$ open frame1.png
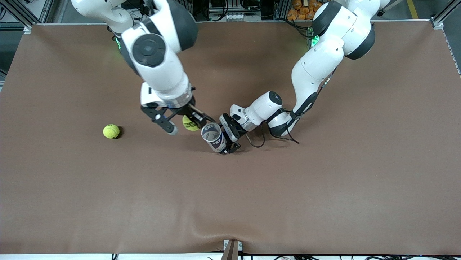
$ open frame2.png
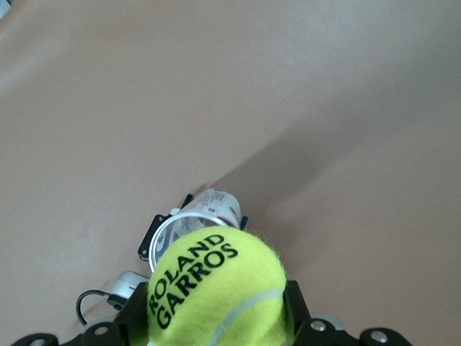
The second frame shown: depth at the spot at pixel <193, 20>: 435 mm.
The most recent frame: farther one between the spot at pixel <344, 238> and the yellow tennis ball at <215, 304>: The spot at pixel <344, 238>.
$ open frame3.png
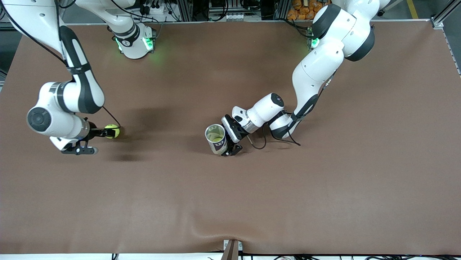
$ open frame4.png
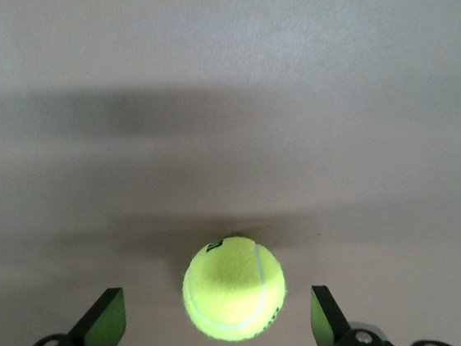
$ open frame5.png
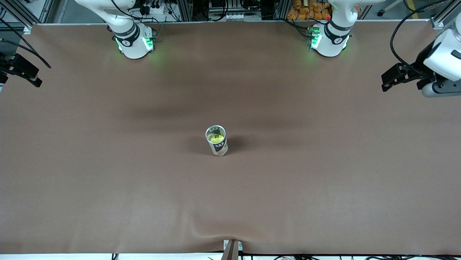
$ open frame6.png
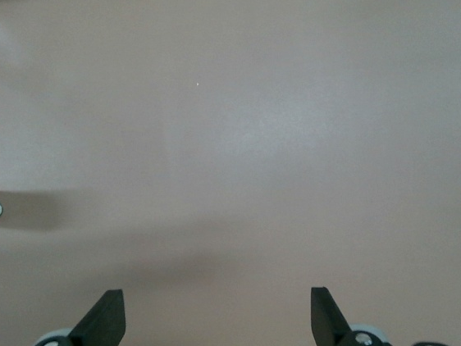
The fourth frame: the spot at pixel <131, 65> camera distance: 198 mm.
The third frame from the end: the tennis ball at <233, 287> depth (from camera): 184 mm.
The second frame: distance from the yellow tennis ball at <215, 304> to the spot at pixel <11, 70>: 497 mm.
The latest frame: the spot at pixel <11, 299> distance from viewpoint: 658 mm.
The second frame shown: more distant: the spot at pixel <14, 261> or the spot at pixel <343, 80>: The spot at pixel <14, 261>.
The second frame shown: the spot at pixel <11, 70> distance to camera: 457 mm.
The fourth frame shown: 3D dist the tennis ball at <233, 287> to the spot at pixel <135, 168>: 101 mm.
